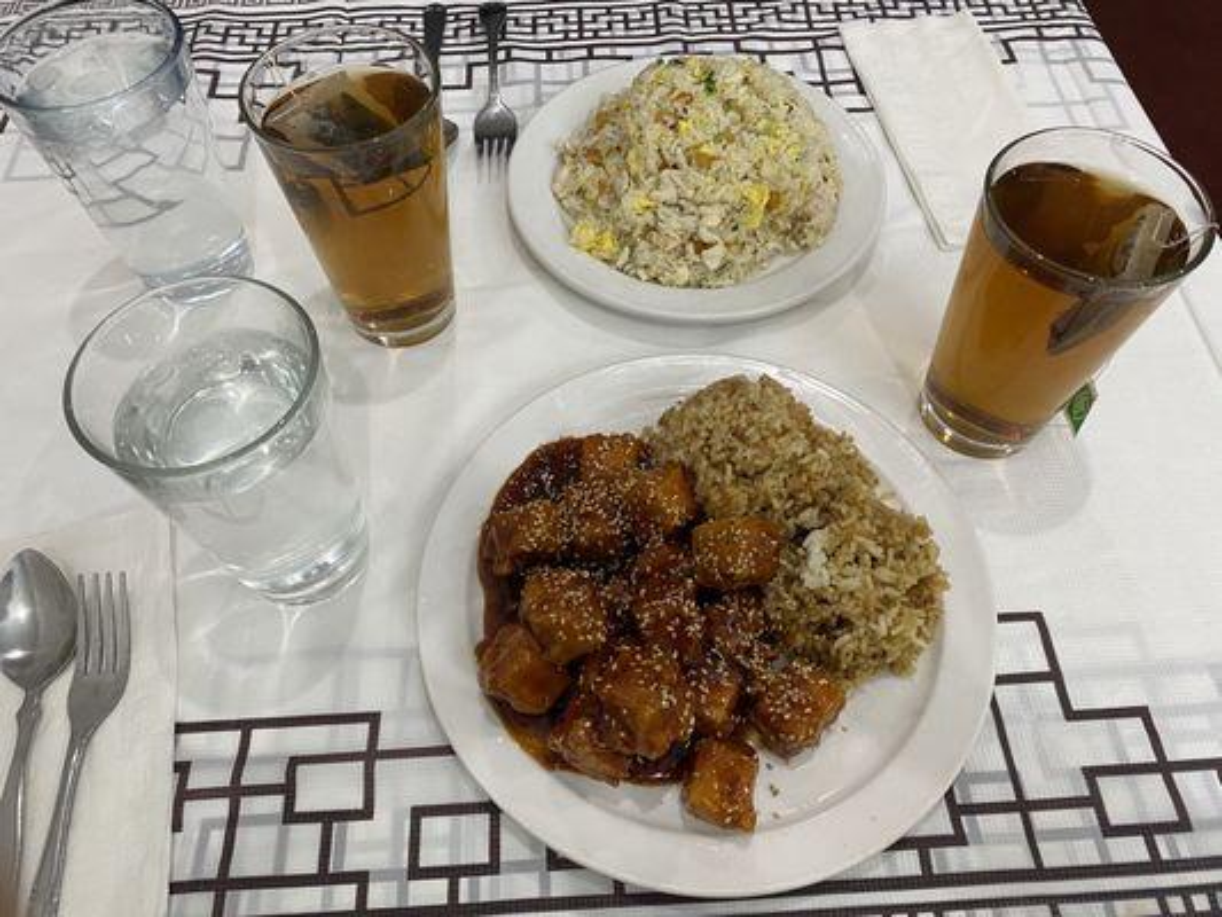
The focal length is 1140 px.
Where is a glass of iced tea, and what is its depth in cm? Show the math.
Position in the image: (1058, 280)
Edges: (945, 443), (1147, 145)
Size in pixels = sqrt((1147 - 945)^2 + (443 - 145)^2) = 360 px
Physical size ≈ 15.4 cm
Depth = focal length * physical size / size in pixels = 1140 * 15.4 / 360 = 48.8 cm
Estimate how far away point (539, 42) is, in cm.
71.8
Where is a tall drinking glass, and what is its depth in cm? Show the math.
Position in the image: (225, 429)
Edges: (129, 303), (342, 585)
Size in pixels = sqrt((342 - 129)^2 + (585 - 303)^2) = 353 px
Physical size ≈ 14.8 cm
Depth = focal length * physical size / size in pixels = 1140 * 14.8 / 353 = 47.8 cm
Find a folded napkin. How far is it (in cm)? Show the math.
Position in the image: (938, 108)
Edges: (911, 19), (966, 239)
Size in pixels = sqrt((966 - 911)^2 + (239 - 19)^2) = 227 px
Physical size ≈ 13.1 cm
Depth = focal length * physical size / size in pixels = 1140 * 13.1 / 227 = 65.8 cm
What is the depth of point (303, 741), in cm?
45.8
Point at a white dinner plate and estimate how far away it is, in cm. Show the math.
Position in the image: (789, 796)
Edges: (432, 530), (950, 782)
Size in pixels = sqrt((950 - 432)^2 + (782 - 530)^2) = 576 px
Physical size ≈ 22.1 cm
Depth = focal length * physical size / size in pixels = 1140 * 22.1 / 576 = 43.7 cm
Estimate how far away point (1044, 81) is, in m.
0.69
